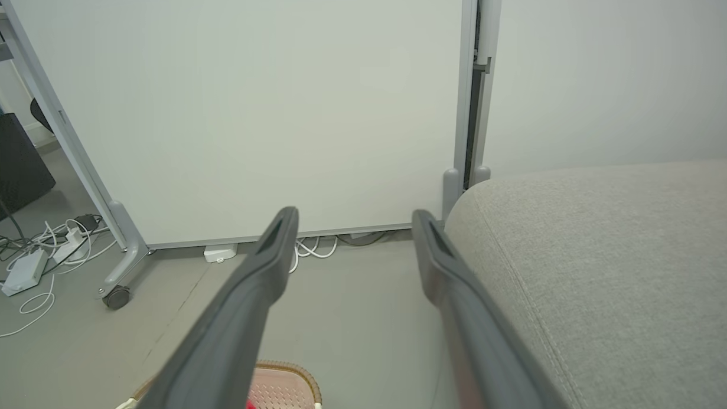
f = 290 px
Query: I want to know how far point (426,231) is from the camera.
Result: Approximately 8.9 centimeters
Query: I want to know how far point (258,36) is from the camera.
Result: Approximately 60.0 centimeters
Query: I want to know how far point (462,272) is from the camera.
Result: Approximately 7.4 centimeters
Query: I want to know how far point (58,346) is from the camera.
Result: Approximately 68.1 centimeters
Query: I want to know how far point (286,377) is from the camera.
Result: Approximately 43.8 centimeters
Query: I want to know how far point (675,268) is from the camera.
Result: Approximately 25.4 centimeters
